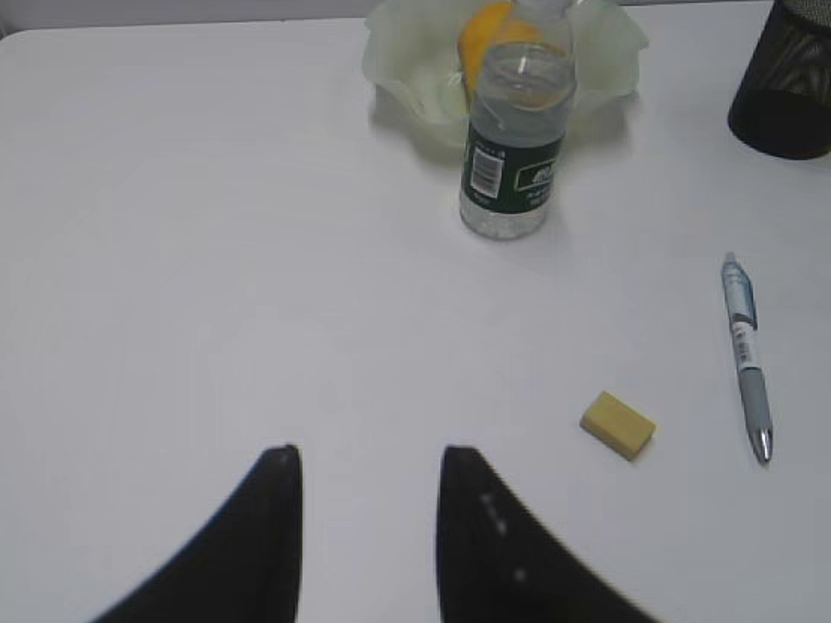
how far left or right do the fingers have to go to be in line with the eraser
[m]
0.134 m right

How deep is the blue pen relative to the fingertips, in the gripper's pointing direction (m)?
about 0.275 m

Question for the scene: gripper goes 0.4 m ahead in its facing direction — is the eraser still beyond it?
no

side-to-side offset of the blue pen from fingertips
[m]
0.215 m right

